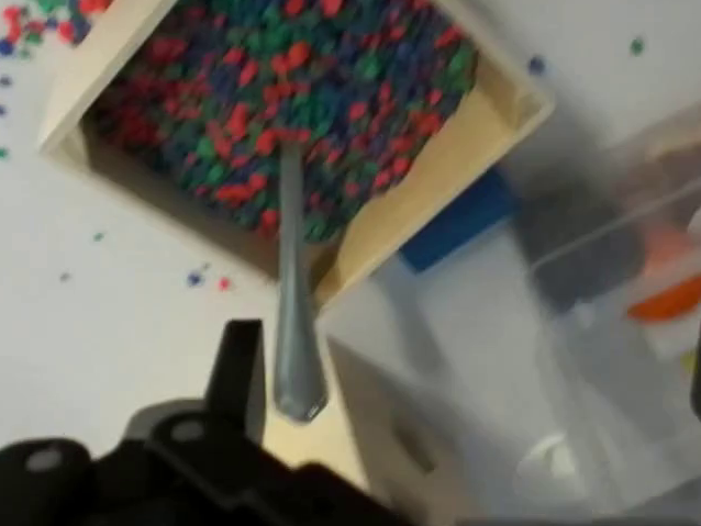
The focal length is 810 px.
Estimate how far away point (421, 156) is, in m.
0.336
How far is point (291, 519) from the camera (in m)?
0.088
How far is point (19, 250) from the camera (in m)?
0.363
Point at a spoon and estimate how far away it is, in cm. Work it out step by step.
Location: (296, 309)
Endpoints: (279, 190), (303, 423)
Apparent span = sqrt((303 - 279)^2 + (423 - 190)^2) = 234 px
Real span ≈ 9.8 cm
Depth = focal length * real span / apparent span = 810 * 9.8 / 234 = 33.9 cm
